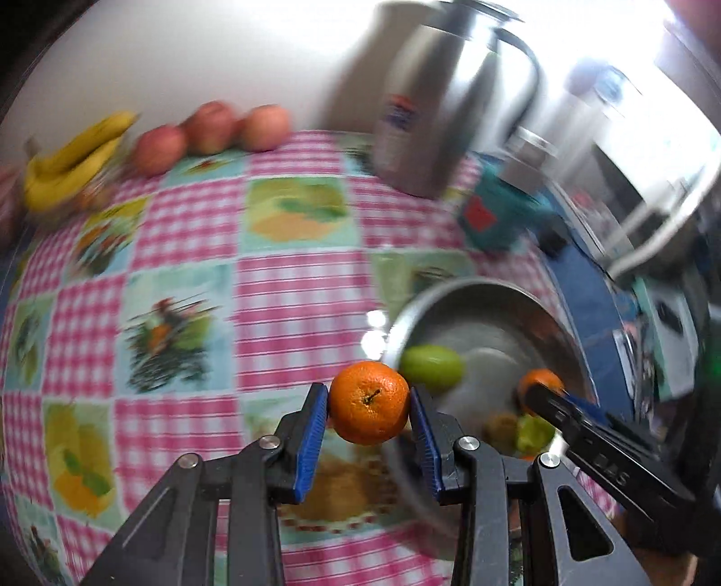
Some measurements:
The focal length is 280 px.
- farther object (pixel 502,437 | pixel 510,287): Pixel 510,287.
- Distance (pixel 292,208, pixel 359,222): 7.4 centimeters.
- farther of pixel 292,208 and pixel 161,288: Pixel 292,208.
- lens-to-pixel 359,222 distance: 28.2 centimeters.
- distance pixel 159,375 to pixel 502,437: 28.7 centimeters.
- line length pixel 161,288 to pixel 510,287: 33.6 centimeters.
